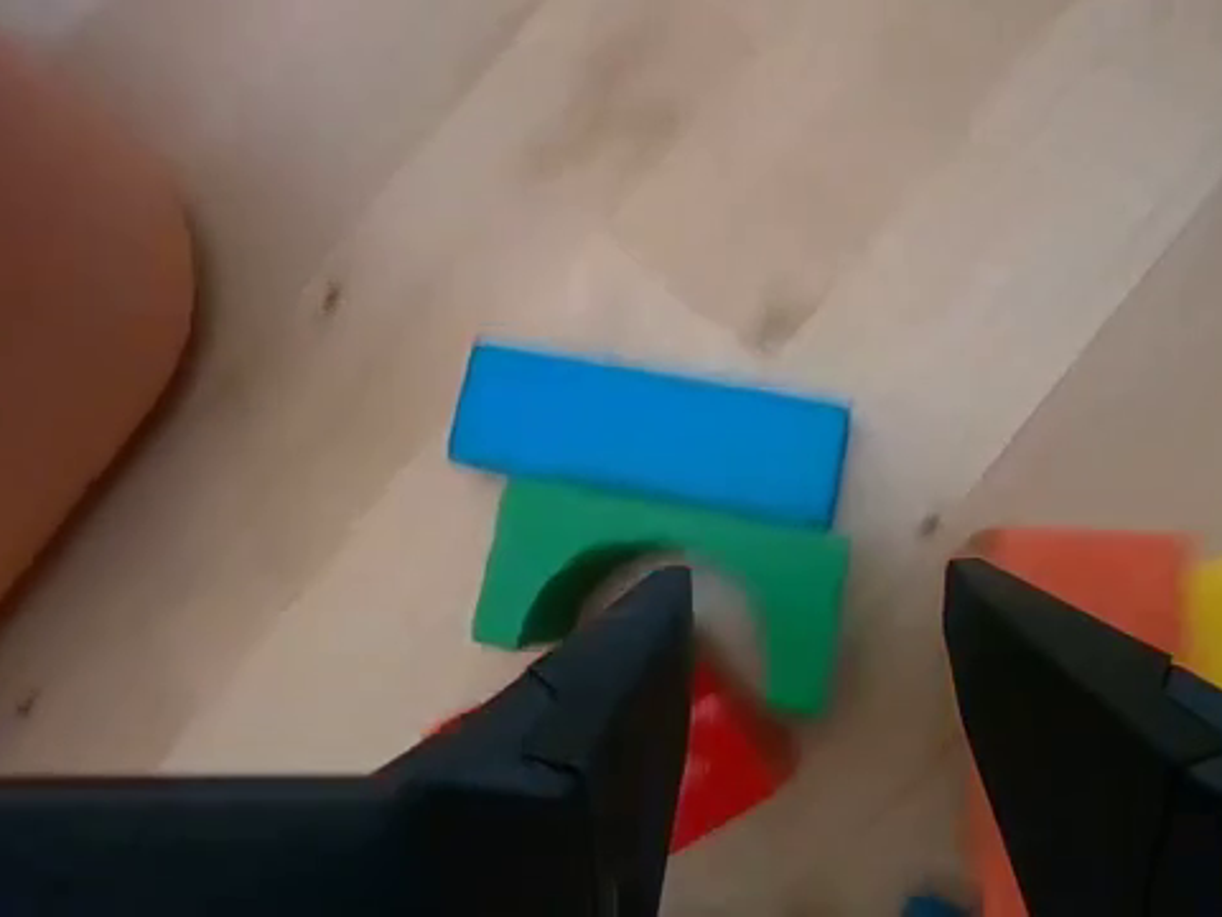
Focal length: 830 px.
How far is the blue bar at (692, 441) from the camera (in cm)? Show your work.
Actual size ≈ 7.3 cm
Edge pixels: (460, 401), (841, 468)
Size in the image = √((841 − 460)² + (468 − 401)²) = 387 px
Distance from the camera = focal length × actual size ÷ size in the image = 830 × 7.3 ÷ 387 = 15.7 cm
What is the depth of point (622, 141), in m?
0.177
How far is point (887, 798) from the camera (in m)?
0.155
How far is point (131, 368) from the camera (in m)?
0.165
